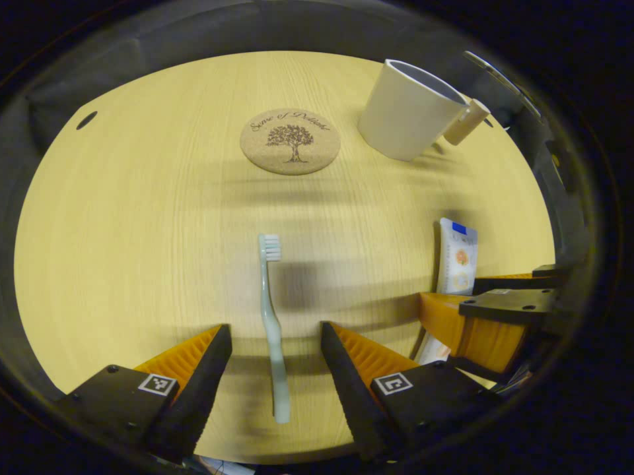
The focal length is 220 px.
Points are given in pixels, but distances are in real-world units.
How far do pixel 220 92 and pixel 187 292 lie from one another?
0.908 feet

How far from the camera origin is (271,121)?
0.618 ft

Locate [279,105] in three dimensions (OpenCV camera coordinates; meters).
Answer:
(-0.035, -0.175, 0.199)

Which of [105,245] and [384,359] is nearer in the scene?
[384,359]

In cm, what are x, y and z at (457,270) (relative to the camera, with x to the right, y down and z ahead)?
(13.5, 3.2, 16.5)

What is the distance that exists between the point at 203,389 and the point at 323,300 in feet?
0.373

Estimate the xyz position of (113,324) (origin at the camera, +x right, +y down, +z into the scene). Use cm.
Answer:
(-19.2, 9.9, 11.5)

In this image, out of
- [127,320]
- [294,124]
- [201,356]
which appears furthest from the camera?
[294,124]

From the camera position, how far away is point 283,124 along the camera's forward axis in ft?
0.623

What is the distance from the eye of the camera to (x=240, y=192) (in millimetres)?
168

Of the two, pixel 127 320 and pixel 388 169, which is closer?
pixel 127 320

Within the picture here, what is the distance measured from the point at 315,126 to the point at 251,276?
179 mm

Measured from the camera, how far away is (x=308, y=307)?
0.514 feet

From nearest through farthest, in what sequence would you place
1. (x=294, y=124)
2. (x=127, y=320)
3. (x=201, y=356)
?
1. (x=201, y=356)
2. (x=127, y=320)
3. (x=294, y=124)

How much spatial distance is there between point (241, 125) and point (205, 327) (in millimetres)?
226

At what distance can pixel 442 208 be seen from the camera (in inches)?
8.06

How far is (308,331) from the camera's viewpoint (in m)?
0.152

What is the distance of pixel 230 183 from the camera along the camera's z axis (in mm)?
168

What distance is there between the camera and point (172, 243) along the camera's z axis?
0.484 ft

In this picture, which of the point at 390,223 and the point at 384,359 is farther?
the point at 390,223

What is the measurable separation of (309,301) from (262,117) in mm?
213

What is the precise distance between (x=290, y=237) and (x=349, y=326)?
0.319ft

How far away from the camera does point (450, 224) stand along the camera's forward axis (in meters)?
0.177
